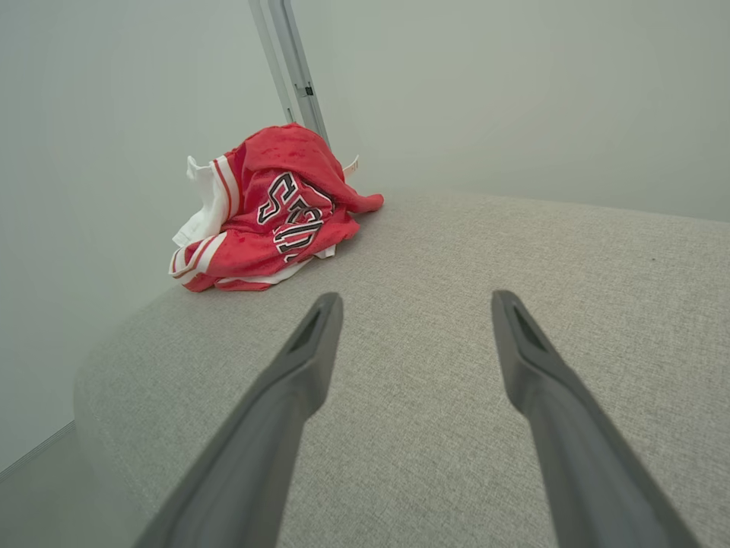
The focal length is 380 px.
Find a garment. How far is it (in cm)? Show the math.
Position in the image: (267, 213)
Endpoints: (241, 143), (291, 276)
Size in pixels = √((291 − 241)² + (276 − 143)²) = 142 px
True size ≈ 14.7 cm
Distance from the camera = focal length × true size / size in pixels = 380 × 14.7 / 142 = 39.3 cm
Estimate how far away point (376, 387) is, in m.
0.26
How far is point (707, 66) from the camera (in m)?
0.52
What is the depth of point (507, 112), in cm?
72.2
